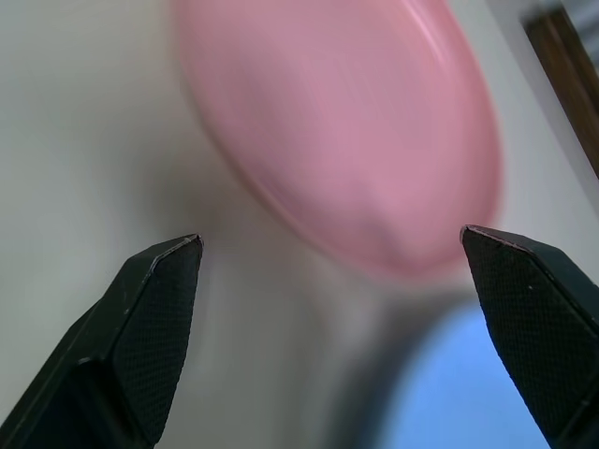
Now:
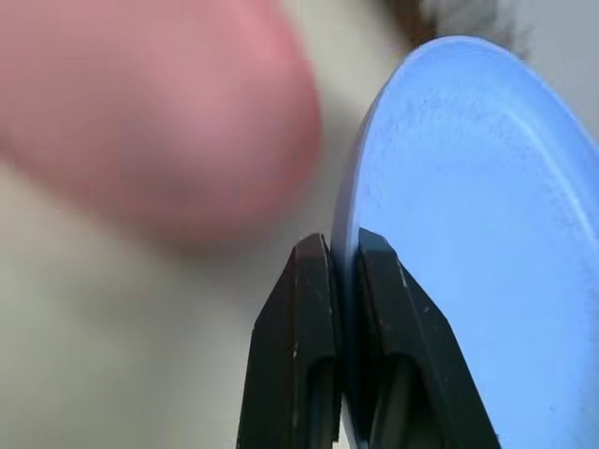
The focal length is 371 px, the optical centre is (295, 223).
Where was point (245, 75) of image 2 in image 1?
[423, 120]
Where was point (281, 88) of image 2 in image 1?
[458, 139]
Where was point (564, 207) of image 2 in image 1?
out of view
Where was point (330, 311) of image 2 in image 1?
on the gripper
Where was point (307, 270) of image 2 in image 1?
on the gripper
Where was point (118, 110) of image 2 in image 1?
[316, 139]
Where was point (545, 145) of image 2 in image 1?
out of view
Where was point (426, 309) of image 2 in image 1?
on the gripper
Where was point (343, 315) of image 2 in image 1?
on the gripper
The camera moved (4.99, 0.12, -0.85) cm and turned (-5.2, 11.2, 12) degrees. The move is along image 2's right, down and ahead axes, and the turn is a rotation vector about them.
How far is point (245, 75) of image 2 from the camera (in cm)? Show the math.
Same point in image 1: (423, 120)
Lens distortion: small
Corrected for the turn = (423, 120) rotated by (5.2, -11.2, -12) degrees = (322, 71)
Parallax in x = 322 − 245 = 77 px
Pixels from centre = 322 − 295 = 27 px
Depth = (focal length × move right − pixels from centre × move ahead) ÷ parallax = (371 × 4.99 − 27 × (-0.85)) ÷ 77 = (1851.29 − (-22.95)) ÷ 77 = 1874.24 ÷ 77 = 24.3 cm
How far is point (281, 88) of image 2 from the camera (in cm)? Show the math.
Same point in image 1: (458, 139)
Lens distortion: small
Corrected for the turn = (458, 139) rotated by (5.2, -11.2, -12) degrees = (358, 85)
Parallax in x = 358 − 281 = 77 px
Pixels from centre = 358 − 295 = 63 px
Depth = (focal length × move right − pixels from centre × move ahead) ÷ parallax = (371 × 4.99 − 63 × (-0.85)) ÷ 77 = (1851.29 − (-53.55)) ÷ 77 = 1904.84 ÷ 77 = 24.7 cm
